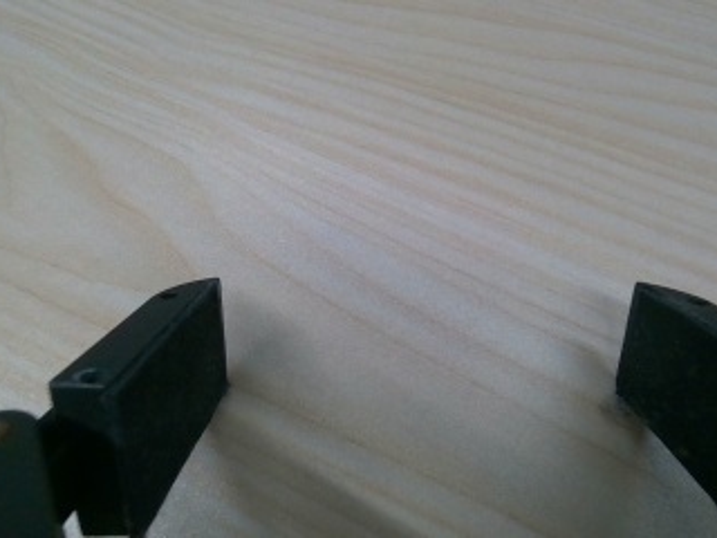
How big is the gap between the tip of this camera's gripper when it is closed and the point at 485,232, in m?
0.03

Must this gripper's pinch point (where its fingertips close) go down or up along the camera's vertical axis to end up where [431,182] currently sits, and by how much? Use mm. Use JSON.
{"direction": "up", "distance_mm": 31}

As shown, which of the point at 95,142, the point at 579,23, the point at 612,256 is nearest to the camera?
the point at 612,256

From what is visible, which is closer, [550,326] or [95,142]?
[550,326]

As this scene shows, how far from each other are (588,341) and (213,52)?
0.441 feet

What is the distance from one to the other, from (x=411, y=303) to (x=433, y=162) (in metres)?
0.04

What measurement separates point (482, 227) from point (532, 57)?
6.7 cm

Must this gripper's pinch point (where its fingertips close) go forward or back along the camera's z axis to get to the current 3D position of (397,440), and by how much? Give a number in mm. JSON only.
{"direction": "back", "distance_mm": 18}

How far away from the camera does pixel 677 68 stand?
5.67 inches

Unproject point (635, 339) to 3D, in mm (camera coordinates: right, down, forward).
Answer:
(48, 12, 83)

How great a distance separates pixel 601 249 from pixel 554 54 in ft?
0.23

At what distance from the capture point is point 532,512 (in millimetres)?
88

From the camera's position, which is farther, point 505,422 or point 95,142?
point 95,142

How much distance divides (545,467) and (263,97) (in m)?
0.12

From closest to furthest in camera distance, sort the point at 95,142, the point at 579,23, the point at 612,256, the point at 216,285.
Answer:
the point at 216,285 < the point at 612,256 < the point at 95,142 < the point at 579,23

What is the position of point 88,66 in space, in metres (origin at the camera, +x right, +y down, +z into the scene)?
(-0.082, -0.062, 0.149)

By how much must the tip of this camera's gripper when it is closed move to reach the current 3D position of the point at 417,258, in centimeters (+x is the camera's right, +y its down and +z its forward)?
(0.2, -1.1, 0.2)

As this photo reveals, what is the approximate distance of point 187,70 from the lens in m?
0.15

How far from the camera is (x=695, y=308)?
74mm

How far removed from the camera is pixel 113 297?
0.11m

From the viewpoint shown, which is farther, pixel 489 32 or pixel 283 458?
pixel 489 32

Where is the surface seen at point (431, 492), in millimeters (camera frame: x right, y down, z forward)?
(14, 42, 90)

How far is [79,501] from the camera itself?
0.06 metres

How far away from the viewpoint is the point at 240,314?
0.355 feet

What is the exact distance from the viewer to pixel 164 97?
14.2 cm

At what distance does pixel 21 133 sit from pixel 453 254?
0.404ft

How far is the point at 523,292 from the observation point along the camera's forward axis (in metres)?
0.11
